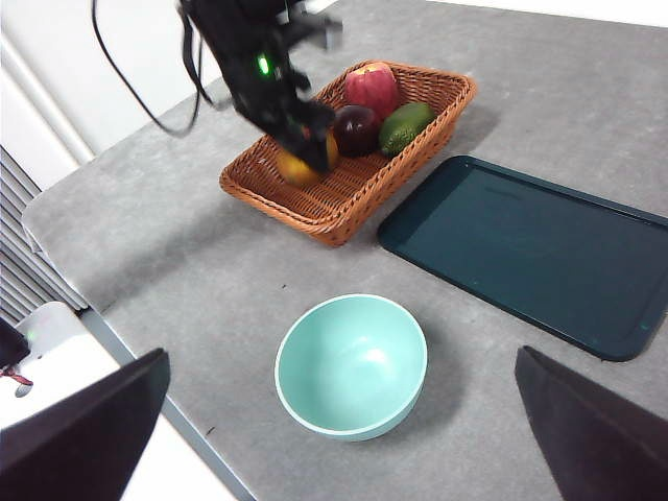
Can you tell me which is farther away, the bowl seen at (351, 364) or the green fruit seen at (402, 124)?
The green fruit
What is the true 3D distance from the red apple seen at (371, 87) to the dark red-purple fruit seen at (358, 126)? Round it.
7 cm
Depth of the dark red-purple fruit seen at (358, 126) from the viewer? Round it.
56 cm
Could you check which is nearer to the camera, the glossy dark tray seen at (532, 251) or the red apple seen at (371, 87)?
The glossy dark tray
